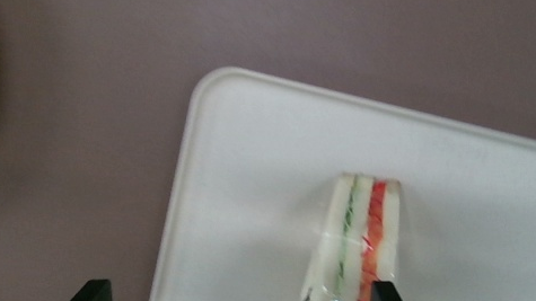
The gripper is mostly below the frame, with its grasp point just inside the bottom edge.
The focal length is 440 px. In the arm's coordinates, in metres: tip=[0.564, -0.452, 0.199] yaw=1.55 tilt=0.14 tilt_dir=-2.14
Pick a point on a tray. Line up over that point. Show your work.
Tray: pixel (252, 209)
Where the gripper would land: (290, 189)
Error right in the image ≈ -0.032 m
Error up in the image ≈ -0.017 m
Image right, in the arm's axes = (cos(yaw), sin(yaw)) = (cos(1.55), sin(1.55)) = (0.021, 1.000)
Image up, in the arm's axes = (-sin(yaw), cos(yaw)) = (-1.000, 0.021)
Move = error right × image right + error up × image up = -0.032 × (0.021, 1.000) + (-0.017) × (-1.000, 0.021) = (0.016, -0.032) m
New position = tip + move = (0.564, -0.452) + (0.016, -0.032) = (0.580, -0.484) m
Distance to move = √(0.016² + (-0.032)²) = 0.036 m
Already lined up (within 0.02 m)? 0.036 ≥ 0.02, so no
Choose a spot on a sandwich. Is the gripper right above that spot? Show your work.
Sandwich: pixel (353, 282)
Where the gripper would land: (290, 189)
Error right in the image ≈ 0.047 m
Error up in the image ≈ -0.050 m
Image right, in the arm's axes = (cos(yaw), sin(yaw)) = (cos(1.55), sin(1.55)) = (0.021, 1.000)
Image up, in the arm's axes = (-sin(yaw), cos(yaw)) = (-1.000, 0.021)
Move = error right × image right + error up × image up = 0.047 × (0.021, 1.000) + (-0.050) × (-1.000, 0.021) = (0.051, 0.046) m
New position = tip + move = (0.564, -0.452) + (0.051, 0.046) = (0.615, -0.406) m
Distance to move = √(0.051² + 0.046²) = 0.069 m
Lined up (within 0.02 m)? 0.069 ≥ 0.02, so no
